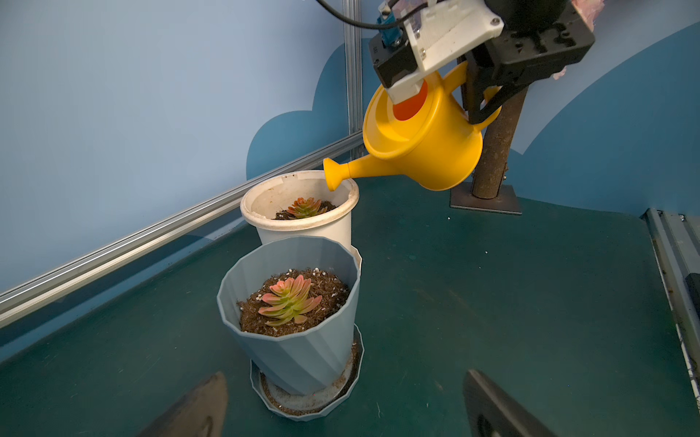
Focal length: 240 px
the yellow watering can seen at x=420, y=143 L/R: right
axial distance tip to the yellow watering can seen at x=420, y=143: 17.8 cm
